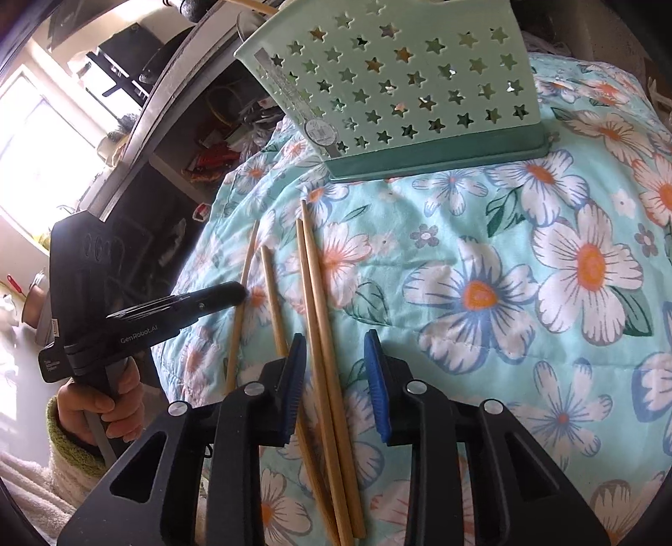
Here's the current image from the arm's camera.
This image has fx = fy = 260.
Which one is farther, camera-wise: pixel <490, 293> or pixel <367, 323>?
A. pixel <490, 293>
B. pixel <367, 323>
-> B
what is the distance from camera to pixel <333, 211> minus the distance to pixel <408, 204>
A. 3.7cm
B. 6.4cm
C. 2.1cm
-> A
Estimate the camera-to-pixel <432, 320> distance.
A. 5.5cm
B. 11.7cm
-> B
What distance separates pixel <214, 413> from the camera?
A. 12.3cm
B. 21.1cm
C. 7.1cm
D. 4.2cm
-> C
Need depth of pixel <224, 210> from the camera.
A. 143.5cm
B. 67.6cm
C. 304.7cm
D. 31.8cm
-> D
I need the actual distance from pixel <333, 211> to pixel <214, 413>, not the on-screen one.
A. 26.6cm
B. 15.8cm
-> B
